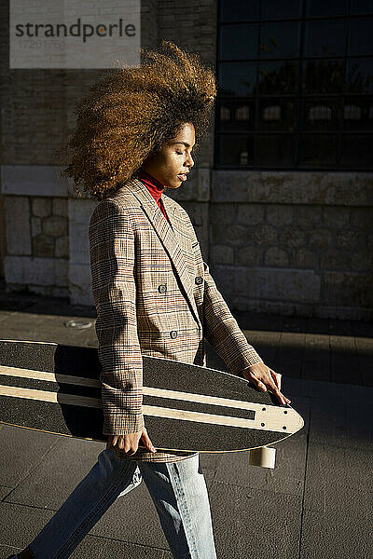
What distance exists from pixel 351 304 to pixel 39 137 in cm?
448

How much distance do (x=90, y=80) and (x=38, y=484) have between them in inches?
197

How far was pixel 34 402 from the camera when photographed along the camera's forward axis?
6.23ft

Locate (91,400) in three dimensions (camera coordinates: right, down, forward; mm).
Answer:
(-329, 420, 1874)

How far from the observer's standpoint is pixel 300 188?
635cm

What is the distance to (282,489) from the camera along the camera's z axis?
116 inches

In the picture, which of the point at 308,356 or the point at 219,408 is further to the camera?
the point at 308,356

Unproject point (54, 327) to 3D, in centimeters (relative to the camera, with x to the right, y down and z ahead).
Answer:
(-149, 54, 609)

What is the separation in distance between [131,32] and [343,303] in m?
4.02

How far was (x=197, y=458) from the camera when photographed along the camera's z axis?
1987mm

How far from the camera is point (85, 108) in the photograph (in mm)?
2064

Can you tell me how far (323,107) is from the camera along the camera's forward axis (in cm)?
634

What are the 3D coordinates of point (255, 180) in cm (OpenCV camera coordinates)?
(84, -119, 648)

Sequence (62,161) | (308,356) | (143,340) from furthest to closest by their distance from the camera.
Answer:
(308,356)
(62,161)
(143,340)

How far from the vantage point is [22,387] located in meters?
1.91

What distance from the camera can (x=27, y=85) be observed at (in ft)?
22.8

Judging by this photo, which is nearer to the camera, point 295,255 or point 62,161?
point 62,161

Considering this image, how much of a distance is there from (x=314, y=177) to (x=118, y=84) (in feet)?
15.4

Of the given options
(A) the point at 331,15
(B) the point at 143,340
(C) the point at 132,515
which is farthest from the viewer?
(A) the point at 331,15

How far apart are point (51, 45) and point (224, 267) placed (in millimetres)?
3534

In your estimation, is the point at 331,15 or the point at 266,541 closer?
the point at 266,541

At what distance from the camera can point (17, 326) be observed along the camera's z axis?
19.9 feet

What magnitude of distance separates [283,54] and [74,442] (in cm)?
500
